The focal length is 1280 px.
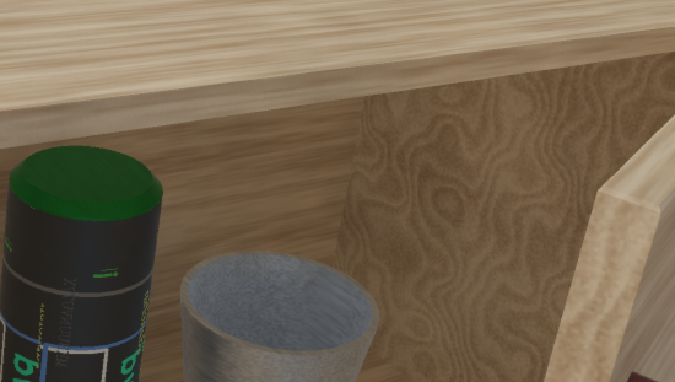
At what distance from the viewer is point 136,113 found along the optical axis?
0.931 feet

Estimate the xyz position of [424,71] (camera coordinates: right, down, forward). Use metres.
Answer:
(0.023, -0.032, 0.342)

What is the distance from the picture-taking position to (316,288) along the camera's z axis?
53.6cm

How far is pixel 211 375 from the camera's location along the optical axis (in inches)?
19.01

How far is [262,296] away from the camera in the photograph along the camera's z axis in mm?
539

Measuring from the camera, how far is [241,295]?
535 millimetres

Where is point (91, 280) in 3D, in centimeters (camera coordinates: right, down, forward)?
(-8.3, 3.0, 42.8)

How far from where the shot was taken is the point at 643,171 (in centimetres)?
29.1

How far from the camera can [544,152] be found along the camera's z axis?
526 millimetres

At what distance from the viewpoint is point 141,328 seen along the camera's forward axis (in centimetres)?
45.7

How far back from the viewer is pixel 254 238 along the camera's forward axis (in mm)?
594
